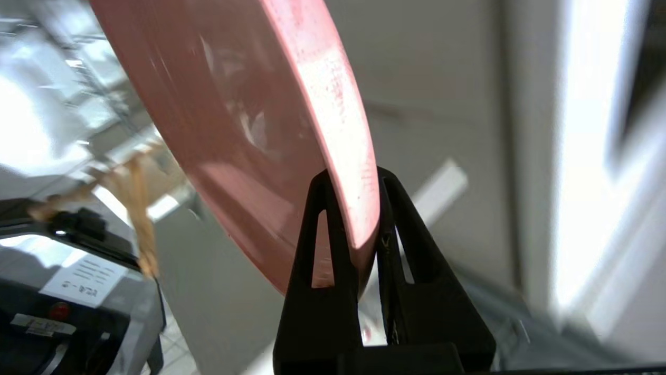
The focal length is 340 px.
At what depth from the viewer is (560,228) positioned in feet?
1.132

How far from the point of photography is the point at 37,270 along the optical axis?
1.904ft

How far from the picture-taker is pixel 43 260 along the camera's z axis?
581 mm

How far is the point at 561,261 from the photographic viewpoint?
14.92 inches

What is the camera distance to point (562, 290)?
413mm

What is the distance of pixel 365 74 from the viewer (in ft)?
1.473

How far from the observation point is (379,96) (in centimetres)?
45.7

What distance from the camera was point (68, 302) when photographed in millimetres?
624

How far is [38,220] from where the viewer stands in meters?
0.597
